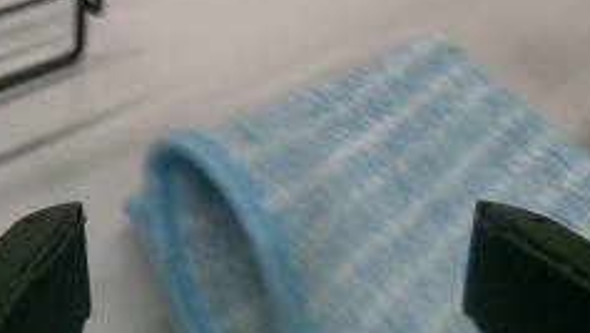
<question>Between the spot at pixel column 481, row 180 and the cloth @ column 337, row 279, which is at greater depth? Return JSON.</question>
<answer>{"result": "spot at pixel column 481, row 180"}</answer>
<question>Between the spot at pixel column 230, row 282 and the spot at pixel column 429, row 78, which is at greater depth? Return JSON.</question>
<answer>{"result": "spot at pixel column 429, row 78"}</answer>
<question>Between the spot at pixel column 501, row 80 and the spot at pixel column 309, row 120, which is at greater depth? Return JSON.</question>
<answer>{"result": "spot at pixel column 501, row 80"}</answer>
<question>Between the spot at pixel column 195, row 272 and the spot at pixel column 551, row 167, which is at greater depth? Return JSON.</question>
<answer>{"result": "spot at pixel column 551, row 167"}</answer>
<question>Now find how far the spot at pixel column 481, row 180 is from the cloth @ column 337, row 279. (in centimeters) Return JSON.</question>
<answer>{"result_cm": 7.2}</answer>
